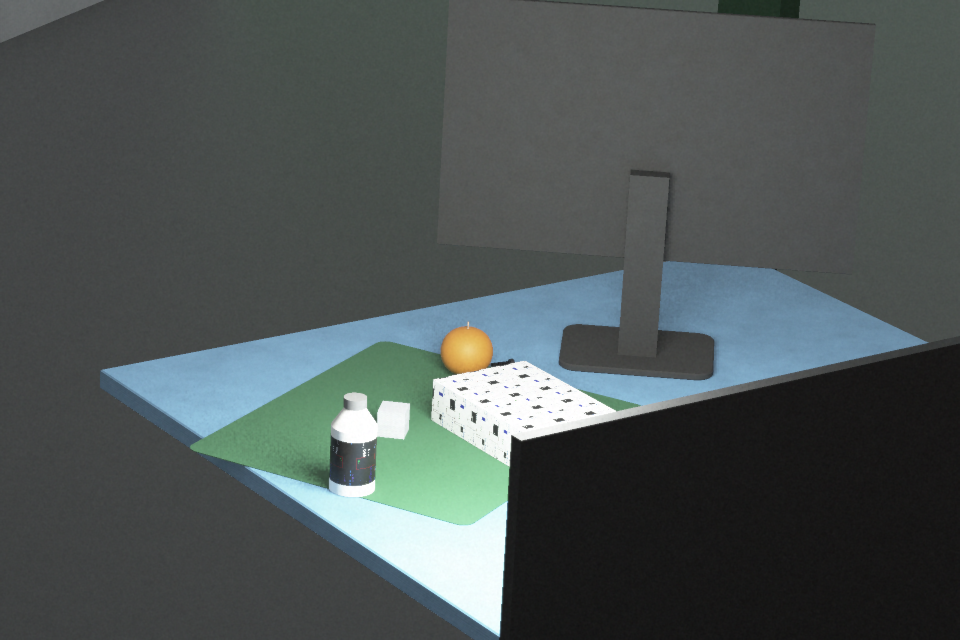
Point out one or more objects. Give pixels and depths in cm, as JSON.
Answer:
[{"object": "bottle", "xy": [353, 449], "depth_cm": 437.1}, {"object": "box", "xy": [506, 405], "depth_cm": 455.5}]

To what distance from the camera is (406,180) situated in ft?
25.906

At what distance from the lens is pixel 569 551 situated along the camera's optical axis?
401.3 cm

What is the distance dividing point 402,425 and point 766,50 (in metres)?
0.740

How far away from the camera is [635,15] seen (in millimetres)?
4751

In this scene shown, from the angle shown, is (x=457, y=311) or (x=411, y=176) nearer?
(x=457, y=311)

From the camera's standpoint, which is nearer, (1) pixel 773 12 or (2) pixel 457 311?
(2) pixel 457 311

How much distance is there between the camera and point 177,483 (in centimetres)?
618.6

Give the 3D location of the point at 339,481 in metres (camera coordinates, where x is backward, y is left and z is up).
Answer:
(-4.391, 0.180, -0.207)

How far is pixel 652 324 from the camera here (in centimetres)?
487.8

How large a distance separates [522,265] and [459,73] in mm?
2601

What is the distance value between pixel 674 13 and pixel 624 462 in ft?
3.092

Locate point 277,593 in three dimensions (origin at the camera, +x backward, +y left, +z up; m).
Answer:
(-5.772, 0.341, -0.461)

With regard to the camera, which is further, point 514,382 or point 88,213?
point 88,213

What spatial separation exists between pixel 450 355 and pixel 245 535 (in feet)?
4.279

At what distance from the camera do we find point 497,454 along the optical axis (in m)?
4.531

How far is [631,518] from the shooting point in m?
4.054

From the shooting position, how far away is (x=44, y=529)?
5.968 metres
